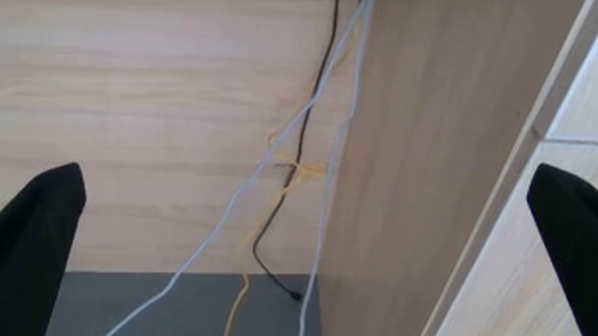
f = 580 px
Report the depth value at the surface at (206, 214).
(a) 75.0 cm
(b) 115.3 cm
(b) 115.3 cm

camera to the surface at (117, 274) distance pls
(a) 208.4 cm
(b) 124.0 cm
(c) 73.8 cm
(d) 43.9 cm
(b) 124.0 cm

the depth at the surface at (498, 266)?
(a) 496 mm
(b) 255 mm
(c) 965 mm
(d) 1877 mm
(a) 496 mm

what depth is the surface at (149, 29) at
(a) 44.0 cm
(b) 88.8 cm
(b) 88.8 cm

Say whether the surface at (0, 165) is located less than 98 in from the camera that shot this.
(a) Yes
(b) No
(a) Yes

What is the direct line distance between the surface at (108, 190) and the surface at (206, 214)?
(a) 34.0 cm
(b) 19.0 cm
(b) 19.0 cm

